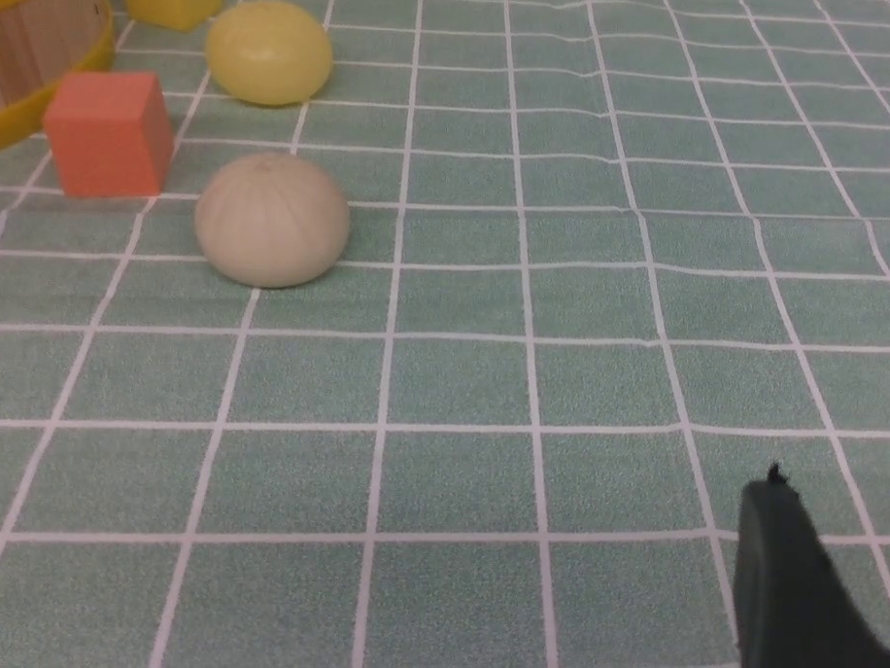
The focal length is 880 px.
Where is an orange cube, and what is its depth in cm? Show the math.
Position in the image: (108, 124)
Edges: (108, 72), (108, 196)
Span in the image = 196 − 72 = 124 px
Physical span ≈ 4.8 cm
Depth = focal length × physical span / span in the image = 880 × 4.8 / 124 = 34.1 cm
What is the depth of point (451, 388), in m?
0.286
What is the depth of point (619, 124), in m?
0.417
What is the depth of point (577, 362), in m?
0.298
